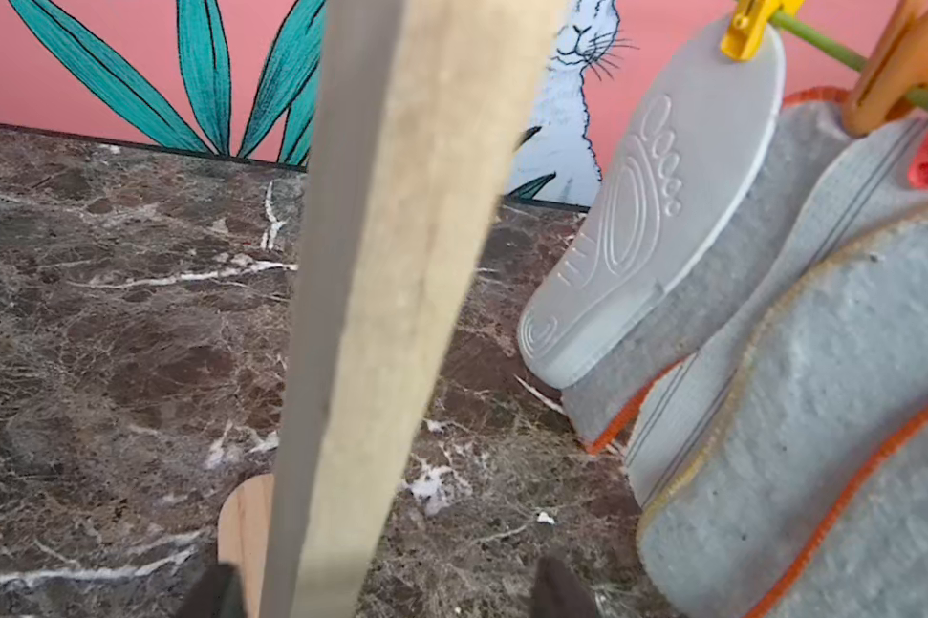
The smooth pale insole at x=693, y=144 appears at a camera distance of 0.237 m.
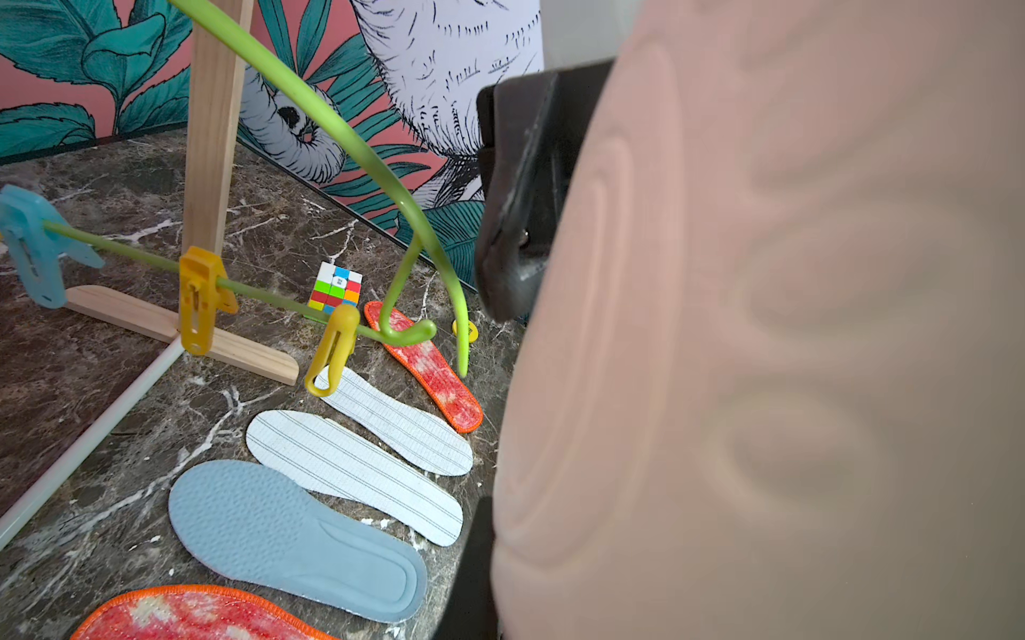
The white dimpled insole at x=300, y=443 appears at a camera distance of 0.391 m.
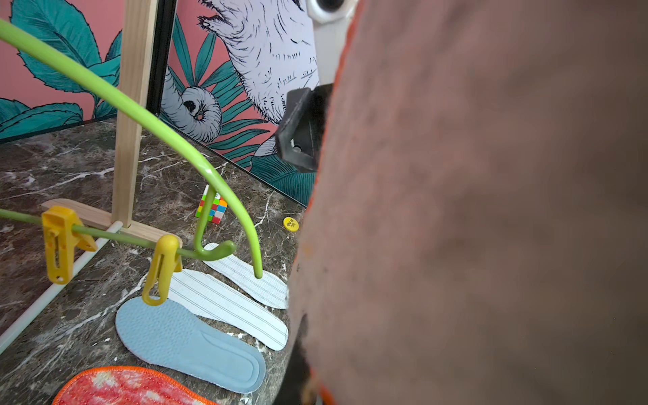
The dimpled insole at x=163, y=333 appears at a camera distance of 0.350 m.
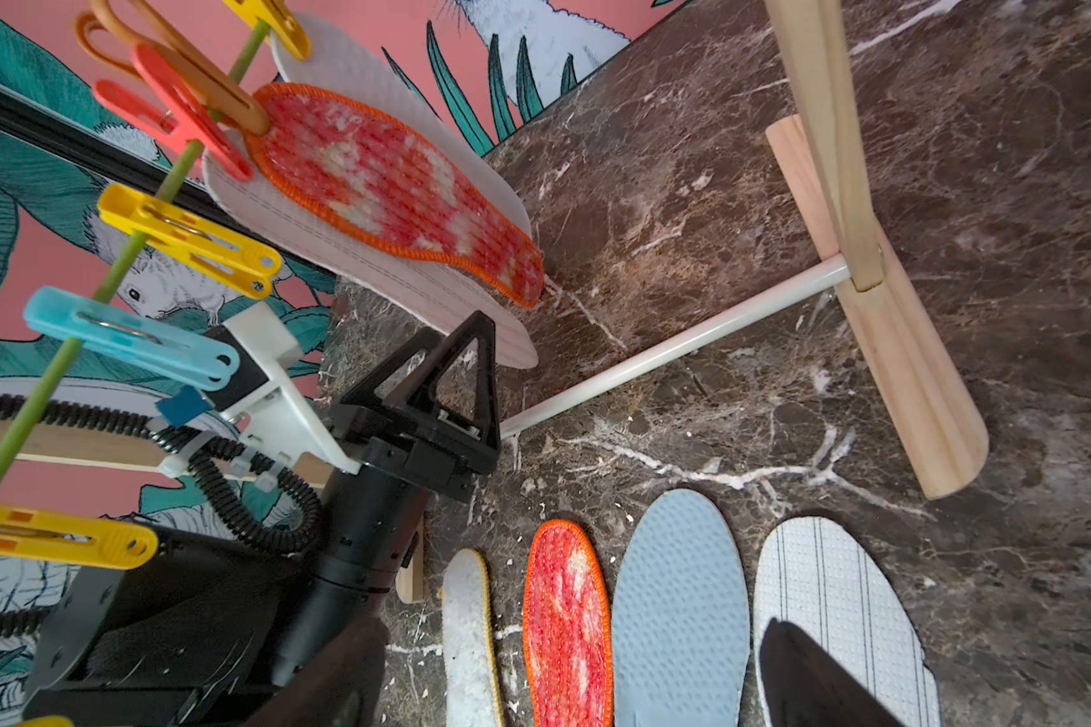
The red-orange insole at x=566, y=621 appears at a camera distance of 0.298 m.
